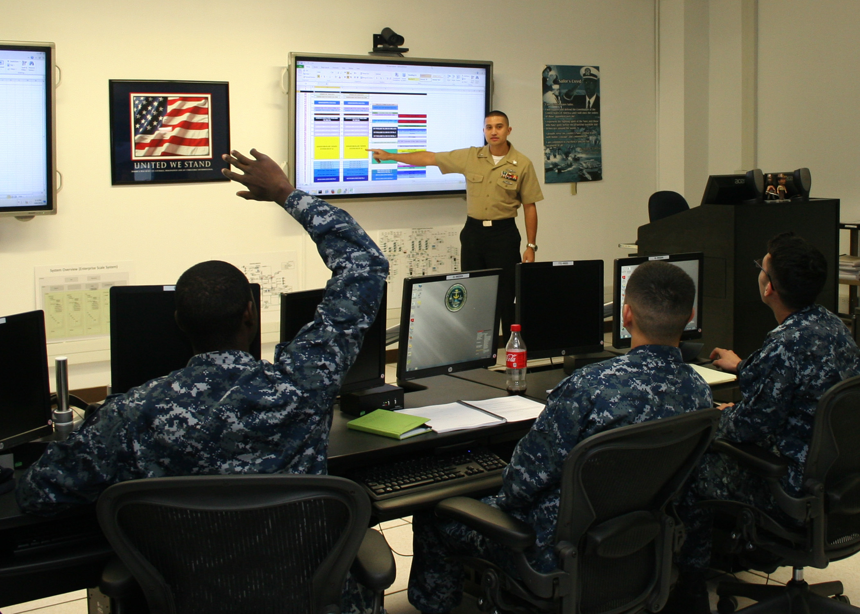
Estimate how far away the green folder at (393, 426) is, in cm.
231.1
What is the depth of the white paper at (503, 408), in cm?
254.7
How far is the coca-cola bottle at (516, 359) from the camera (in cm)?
278.3
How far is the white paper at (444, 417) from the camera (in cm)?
242.6
